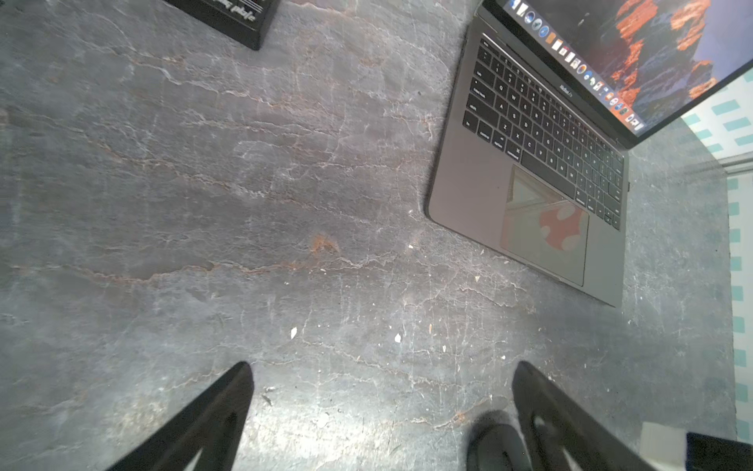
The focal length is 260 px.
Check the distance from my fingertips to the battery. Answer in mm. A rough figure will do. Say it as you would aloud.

Two hundred six millimetres.

